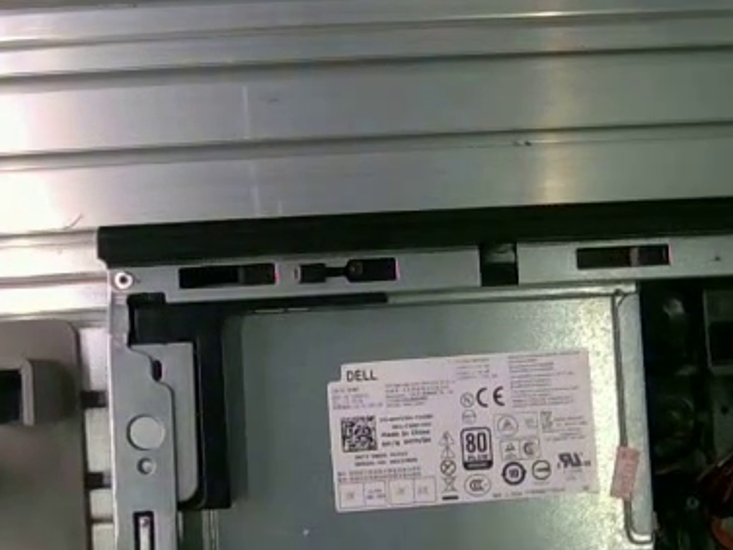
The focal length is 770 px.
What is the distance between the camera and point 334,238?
0.216 meters

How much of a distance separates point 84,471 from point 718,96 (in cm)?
37.3

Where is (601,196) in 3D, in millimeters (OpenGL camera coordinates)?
(118, 39, -408)

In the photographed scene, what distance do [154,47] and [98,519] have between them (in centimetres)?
23.8

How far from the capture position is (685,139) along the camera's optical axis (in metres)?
0.417

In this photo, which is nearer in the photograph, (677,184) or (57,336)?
(57,336)

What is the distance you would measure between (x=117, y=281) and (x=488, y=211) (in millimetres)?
105

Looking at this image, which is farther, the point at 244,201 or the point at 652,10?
the point at 652,10

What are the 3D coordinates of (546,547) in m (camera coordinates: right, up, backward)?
(0.053, -0.079, -0.224)

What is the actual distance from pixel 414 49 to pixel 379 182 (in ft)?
0.233

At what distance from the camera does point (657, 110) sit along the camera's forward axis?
41.8cm

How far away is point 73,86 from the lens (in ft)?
1.260

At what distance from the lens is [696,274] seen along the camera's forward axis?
22.9cm

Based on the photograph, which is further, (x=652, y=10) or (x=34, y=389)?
(x=652, y=10)

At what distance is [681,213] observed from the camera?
0.229 metres

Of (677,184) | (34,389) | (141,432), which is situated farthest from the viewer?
(677,184)

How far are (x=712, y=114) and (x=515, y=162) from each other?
106 millimetres

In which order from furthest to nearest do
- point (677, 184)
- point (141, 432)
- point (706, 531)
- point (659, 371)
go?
point (677, 184) > point (659, 371) > point (706, 531) > point (141, 432)

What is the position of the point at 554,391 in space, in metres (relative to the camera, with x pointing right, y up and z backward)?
(0.055, -0.034, -0.229)

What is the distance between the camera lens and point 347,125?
1.305ft

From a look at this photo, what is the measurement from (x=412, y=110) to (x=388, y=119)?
1.3 centimetres

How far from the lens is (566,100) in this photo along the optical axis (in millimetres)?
413

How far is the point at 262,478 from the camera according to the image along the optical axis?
21.6 cm
